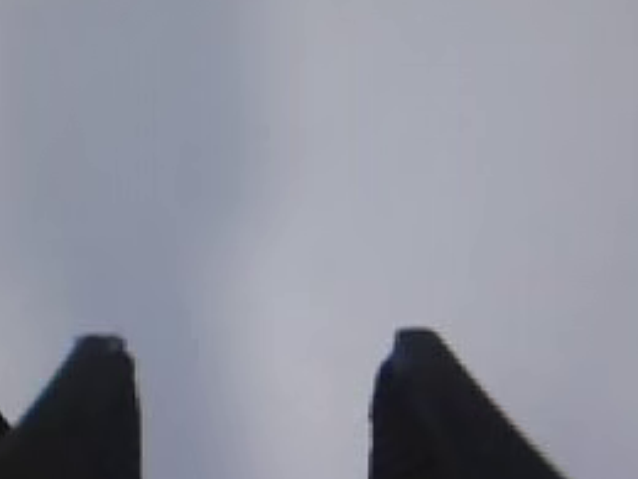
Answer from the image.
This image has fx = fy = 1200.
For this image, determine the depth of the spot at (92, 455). 9.3 cm.
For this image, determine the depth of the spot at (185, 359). 33.8 cm.
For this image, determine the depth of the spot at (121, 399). 10.4 cm.
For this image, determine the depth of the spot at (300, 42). 32.5 cm.
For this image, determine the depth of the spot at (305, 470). 34.5 cm.
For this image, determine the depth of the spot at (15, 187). 32.7 cm.
